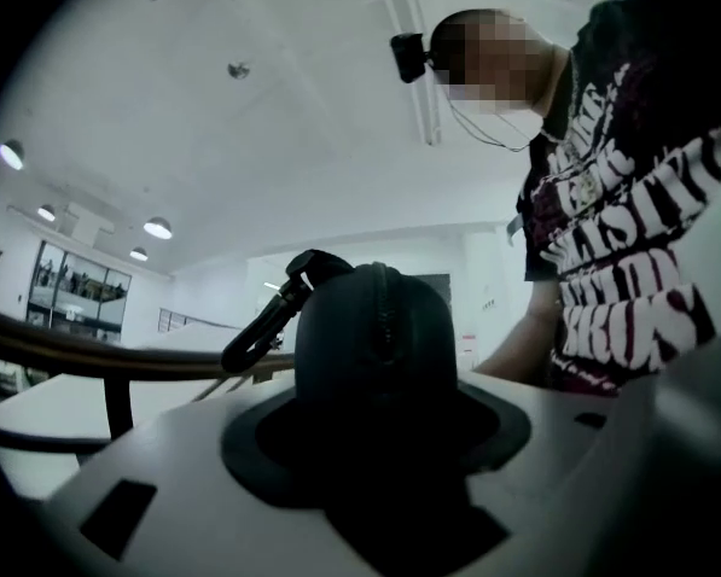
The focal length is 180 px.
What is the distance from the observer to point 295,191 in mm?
2586

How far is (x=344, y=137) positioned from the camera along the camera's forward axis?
2.094m

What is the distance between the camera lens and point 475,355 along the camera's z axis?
2239 millimetres

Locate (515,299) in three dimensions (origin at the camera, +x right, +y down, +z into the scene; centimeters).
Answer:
(135.8, 11.5, 129.9)

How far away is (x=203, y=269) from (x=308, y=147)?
385.1 cm

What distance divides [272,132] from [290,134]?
27.3 centimetres

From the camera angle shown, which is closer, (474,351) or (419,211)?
(419,211)

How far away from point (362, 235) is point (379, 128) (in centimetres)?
154.2

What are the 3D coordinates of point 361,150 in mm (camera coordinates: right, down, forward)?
(-9, -2058, 2307)

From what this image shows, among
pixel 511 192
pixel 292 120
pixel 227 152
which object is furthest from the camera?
pixel 227 152

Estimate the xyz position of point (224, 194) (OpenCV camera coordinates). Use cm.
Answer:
(-287.5, -190.9, 307.3)

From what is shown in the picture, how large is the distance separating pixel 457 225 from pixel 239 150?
10.987 ft

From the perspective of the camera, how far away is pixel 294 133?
2.017 m

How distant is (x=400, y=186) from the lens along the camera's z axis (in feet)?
6.360

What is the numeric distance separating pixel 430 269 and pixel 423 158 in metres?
2.049

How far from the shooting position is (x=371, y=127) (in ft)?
6.287

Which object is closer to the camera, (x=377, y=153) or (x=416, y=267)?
(x=377, y=153)

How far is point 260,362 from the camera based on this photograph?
1.789 feet

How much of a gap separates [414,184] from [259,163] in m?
2.605

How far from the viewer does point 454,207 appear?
5.401 ft

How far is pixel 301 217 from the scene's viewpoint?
2380 millimetres

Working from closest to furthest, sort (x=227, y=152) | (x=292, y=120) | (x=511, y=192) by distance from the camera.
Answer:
(x=511, y=192), (x=292, y=120), (x=227, y=152)

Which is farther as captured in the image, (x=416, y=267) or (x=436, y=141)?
(x=416, y=267)
